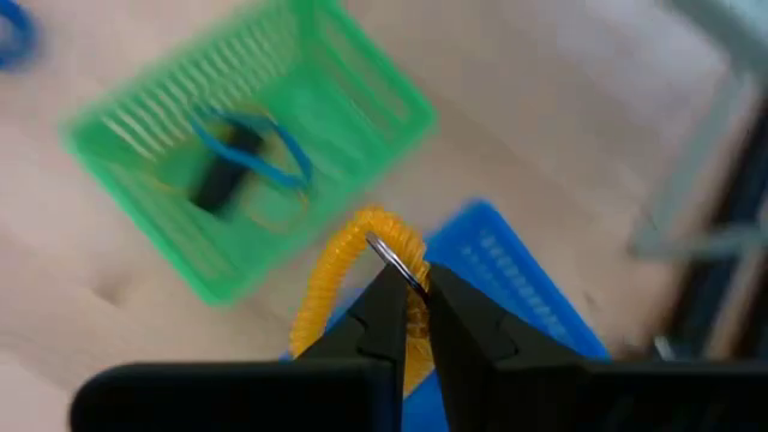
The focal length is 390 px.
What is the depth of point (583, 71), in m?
0.313
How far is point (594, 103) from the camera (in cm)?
30.8
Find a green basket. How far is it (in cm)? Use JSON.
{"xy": [289, 60], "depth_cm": 26.0}
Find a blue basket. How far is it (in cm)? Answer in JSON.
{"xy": [475, 246], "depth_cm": 22.7}
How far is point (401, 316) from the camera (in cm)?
7.4
